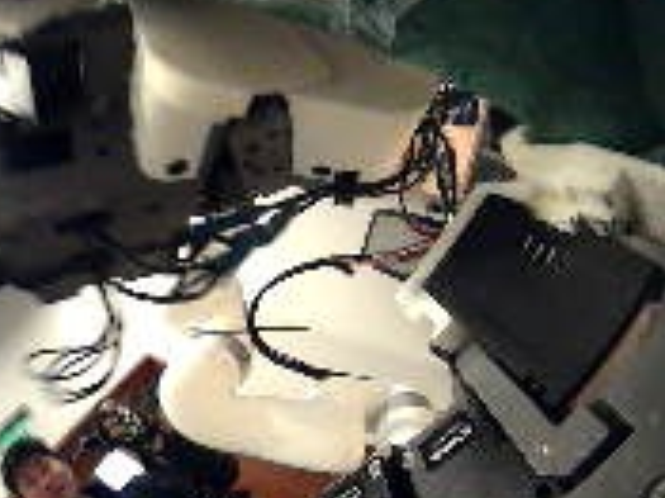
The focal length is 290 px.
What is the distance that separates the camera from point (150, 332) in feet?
5.088

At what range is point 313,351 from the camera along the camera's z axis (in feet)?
6.085

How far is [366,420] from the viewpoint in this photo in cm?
38.7

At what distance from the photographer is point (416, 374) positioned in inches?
75.11

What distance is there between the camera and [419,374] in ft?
6.283

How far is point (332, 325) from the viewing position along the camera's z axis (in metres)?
1.987

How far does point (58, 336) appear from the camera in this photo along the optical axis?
130.2cm

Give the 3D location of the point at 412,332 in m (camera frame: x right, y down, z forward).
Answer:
(0.606, 0.615, 2.077)

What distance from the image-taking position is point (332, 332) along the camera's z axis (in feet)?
6.420

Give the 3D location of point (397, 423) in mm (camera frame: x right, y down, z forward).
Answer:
(94, 237, 352)

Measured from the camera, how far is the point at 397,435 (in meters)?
0.335

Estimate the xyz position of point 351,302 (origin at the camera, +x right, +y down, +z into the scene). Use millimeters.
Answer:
(146, 391, 2111)
